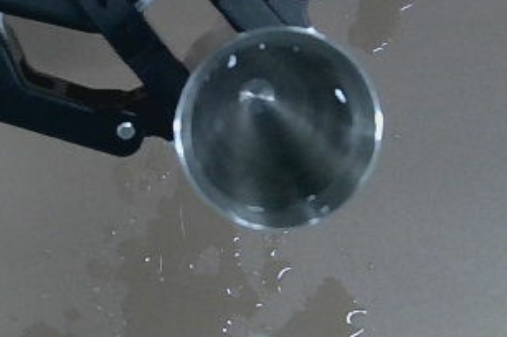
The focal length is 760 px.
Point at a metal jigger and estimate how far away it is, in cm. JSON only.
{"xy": [278, 123], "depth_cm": 19.9}
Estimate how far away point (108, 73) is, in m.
0.396
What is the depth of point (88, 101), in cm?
22.0
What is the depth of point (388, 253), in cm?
40.1
